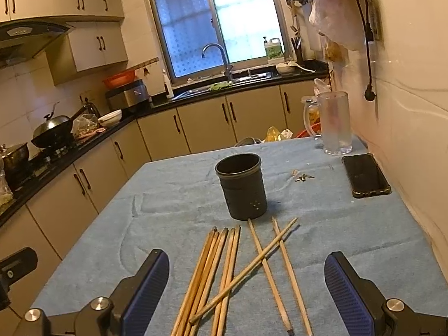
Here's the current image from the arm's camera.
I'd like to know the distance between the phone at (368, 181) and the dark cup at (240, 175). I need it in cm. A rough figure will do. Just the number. 25
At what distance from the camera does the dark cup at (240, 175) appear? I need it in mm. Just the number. 410
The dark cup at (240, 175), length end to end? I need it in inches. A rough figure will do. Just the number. 5
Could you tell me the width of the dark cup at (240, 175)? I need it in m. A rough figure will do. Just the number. 0.07
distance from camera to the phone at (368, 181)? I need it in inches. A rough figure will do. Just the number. 18
